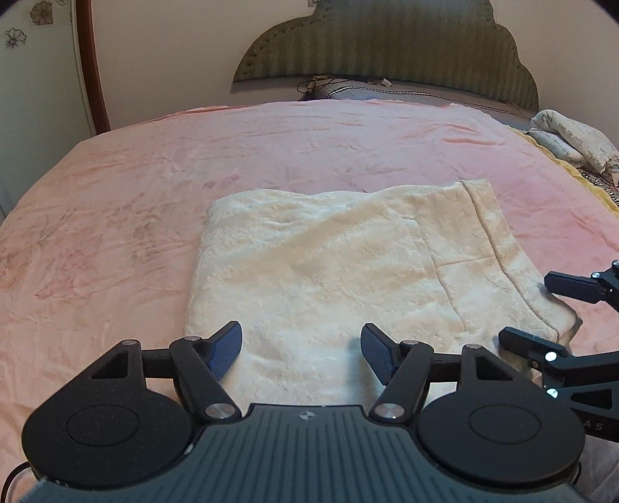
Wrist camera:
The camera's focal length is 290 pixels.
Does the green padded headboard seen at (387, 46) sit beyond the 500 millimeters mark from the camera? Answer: yes
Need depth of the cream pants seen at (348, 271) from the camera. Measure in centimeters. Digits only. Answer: 19.9
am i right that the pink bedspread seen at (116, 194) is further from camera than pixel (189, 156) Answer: no
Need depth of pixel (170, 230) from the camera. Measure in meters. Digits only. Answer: 0.278
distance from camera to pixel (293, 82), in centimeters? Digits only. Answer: 127.4
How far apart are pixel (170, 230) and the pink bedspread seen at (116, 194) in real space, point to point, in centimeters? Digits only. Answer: 16.3
